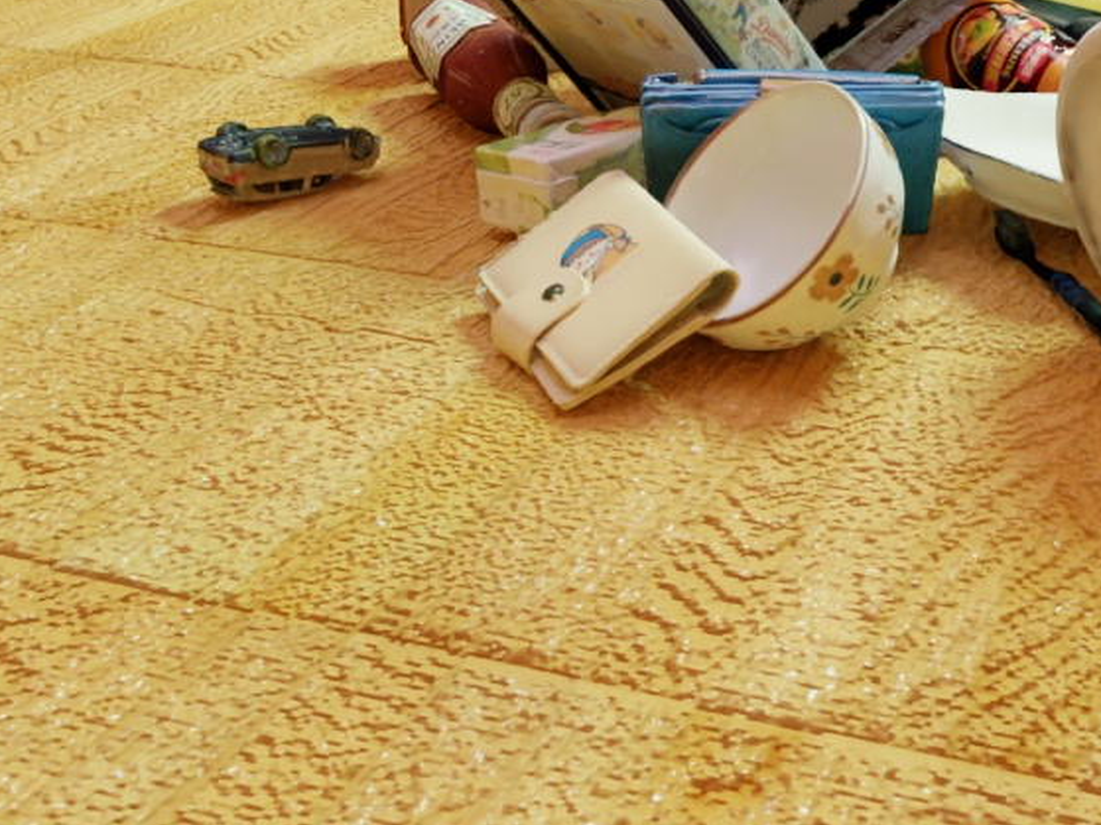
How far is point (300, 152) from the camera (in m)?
0.878
